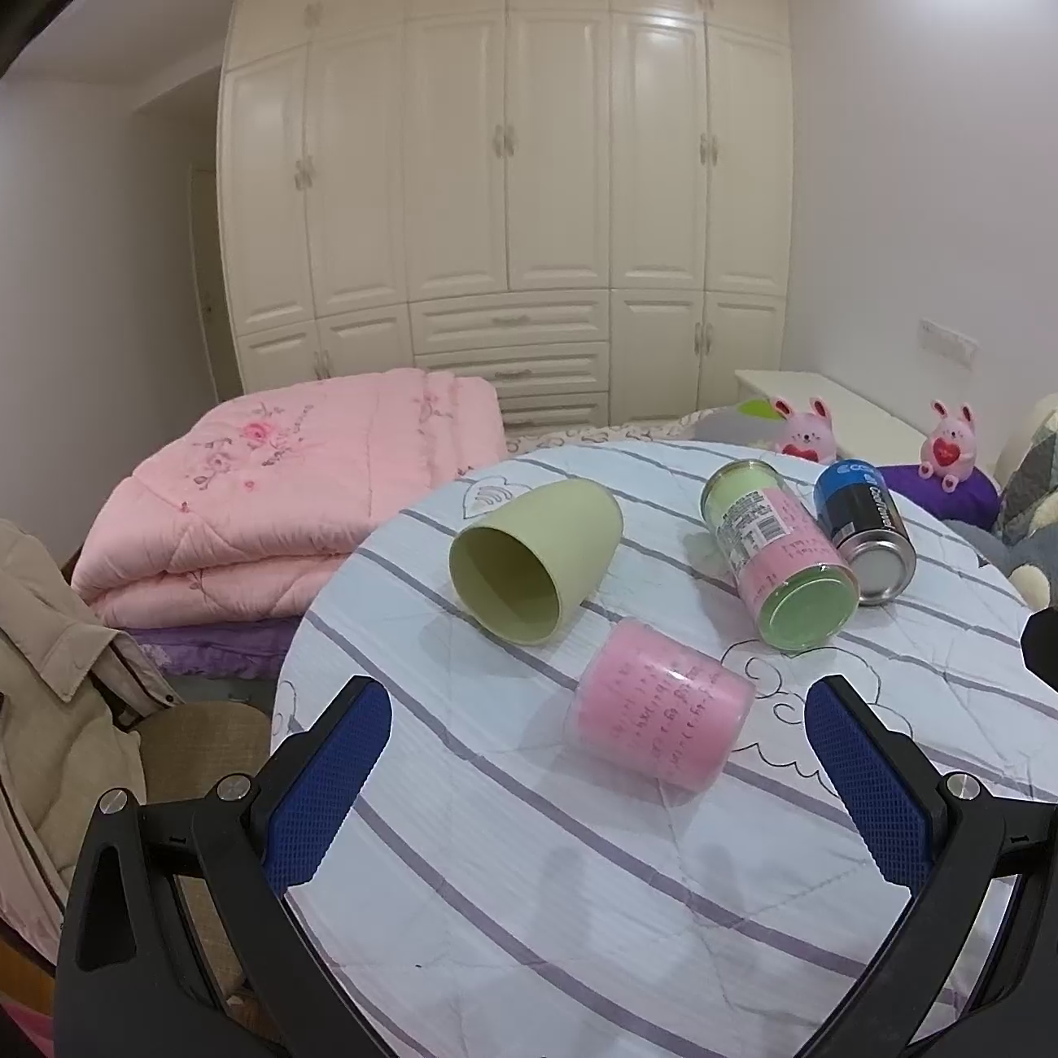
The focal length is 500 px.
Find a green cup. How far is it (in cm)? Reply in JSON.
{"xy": [526, 596], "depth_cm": 32.0}
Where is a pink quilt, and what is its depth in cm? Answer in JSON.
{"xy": [232, 523], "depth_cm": 67.8}
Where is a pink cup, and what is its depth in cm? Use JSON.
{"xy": [657, 706], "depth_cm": 19.2}
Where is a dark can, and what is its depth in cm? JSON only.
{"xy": [860, 519], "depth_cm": 30.1}
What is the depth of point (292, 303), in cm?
157.0
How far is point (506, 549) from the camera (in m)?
0.321
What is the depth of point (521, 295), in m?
1.755
